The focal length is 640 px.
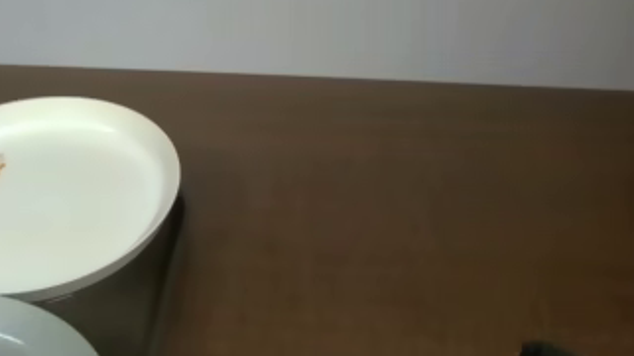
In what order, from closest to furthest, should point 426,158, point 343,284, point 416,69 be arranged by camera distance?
point 343,284 < point 426,158 < point 416,69

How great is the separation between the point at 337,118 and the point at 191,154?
136mm

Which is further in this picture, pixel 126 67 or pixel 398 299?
pixel 126 67

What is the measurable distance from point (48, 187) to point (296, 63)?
0.29 meters

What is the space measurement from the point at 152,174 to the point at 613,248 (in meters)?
0.29

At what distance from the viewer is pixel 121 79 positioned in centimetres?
59.8

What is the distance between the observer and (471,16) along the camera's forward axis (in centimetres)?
60.9

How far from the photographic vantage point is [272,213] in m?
0.43

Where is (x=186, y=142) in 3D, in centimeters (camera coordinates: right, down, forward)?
(-10.5, -2.8, 50.2)

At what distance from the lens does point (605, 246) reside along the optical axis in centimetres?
43.5

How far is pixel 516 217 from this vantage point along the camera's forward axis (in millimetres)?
454

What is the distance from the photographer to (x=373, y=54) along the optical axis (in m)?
0.62

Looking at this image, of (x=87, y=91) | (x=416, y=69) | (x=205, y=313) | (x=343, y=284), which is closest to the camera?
(x=205, y=313)

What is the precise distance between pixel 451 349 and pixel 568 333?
65 mm

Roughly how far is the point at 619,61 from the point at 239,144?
0.37 meters

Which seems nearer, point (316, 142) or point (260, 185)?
point (260, 185)

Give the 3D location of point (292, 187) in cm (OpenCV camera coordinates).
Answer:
(-1.9, 0.7, 45.9)

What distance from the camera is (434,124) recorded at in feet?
1.85

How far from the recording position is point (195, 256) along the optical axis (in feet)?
1.26

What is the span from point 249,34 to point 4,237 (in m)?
0.32

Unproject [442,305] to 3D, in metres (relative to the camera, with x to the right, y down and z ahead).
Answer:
(0.066, 0.069, 0.372)

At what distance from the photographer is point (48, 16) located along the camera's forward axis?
23.02 inches

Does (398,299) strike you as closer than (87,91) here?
Yes
